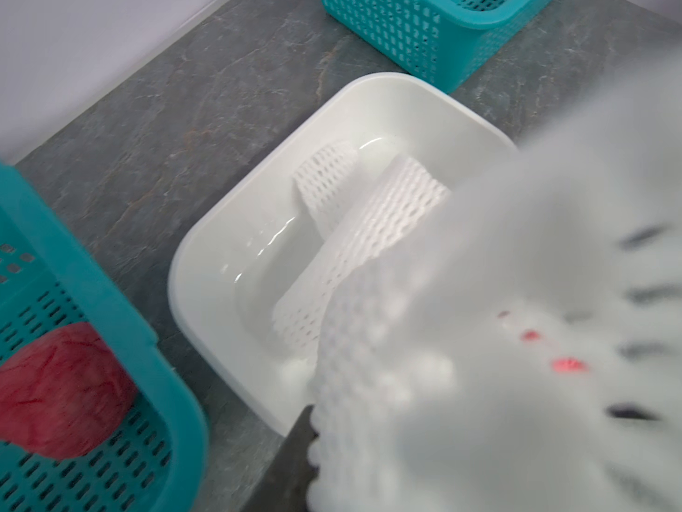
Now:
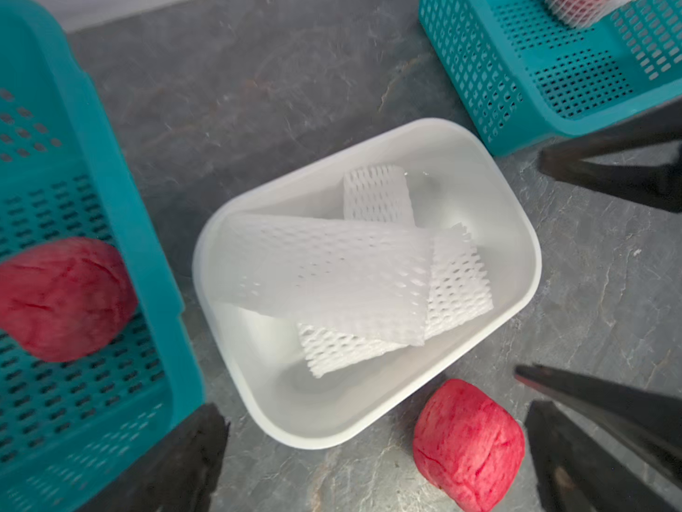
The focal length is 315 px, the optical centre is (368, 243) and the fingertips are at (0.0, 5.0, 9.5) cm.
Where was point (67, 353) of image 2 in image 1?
[79, 442]
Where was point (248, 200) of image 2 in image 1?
[203, 227]
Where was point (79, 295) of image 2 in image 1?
[68, 377]
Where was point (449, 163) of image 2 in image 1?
[398, 114]
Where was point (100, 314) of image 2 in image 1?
[97, 389]
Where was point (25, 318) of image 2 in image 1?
[19, 418]
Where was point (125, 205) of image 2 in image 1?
[72, 265]
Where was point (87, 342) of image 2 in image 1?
[95, 423]
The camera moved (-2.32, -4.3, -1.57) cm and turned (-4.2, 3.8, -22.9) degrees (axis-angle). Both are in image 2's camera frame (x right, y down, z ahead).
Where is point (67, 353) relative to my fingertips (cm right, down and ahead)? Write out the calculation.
In image 1: (79, 442)
Lens distortion: small
With the camera's turn undone = (79, 442) rotated by (4.2, -3.8, 22.9) degrees = (-6, 290)
Parallax in x = -6 - 67 = -73 px
Pixels from centre = -6 - 368 = -374 px
Depth = (focal length * move right - pixels from centre * move ahead) / parallax = (315 * (-2.32) - (-374) * (-1.57)) / (-73) = (-730.8 - 587.18) / (-73) = -1317.98 / (-73) = 18.1 cm
Right of the camera ≈ -17.4 cm
Down from the camera ≈ 6.0 cm
From the fingertips = (right, down, depth) - fingertips = (-17.4, 6.0, 18.1) - (0.0, 5.0, 9.5) = (-17.4, 1.0, 8.6) cm
Between the fingers? no
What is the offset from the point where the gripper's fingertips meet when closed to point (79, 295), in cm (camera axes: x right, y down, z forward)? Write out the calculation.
In image 1: (68, 377)
Lens distortion: small
With the camera's turn undone = (68, 377) rotated by (4.2, -3.8, 22.9) degrees = (4, 223)
Parallax in x = 4 - 79 = -75 px
Pixels from centre = 4 - 368 = -364 px
Depth = (focal length * move right - pixels from centre * move ahead) / parallax = (315 * (-2.32) - (-364) * (-1.57)) / (-75) = (-730.8 - 571.48) / (-75) = -1302.28 / (-75) = 17.4 cm
Right of the camera ≈ -16.1 cm
Down from the camera ≈ 2.7 cm
From the fingertips = (right, down, depth) - fingertips = (-16.1, 2.7, 17.4) - (0.0, 5.0, 9.5) = (-16.1, -2.3, 7.9) cm
Between the fingers? no
